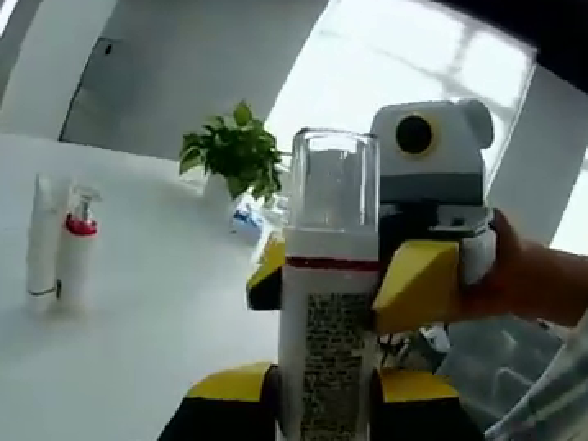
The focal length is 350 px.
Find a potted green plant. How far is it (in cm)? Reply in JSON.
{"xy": [233, 148], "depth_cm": 111.1}
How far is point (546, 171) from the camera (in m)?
2.25
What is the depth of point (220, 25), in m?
2.69
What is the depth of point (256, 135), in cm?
117.2
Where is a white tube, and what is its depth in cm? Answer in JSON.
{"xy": [328, 348], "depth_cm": 9.0}
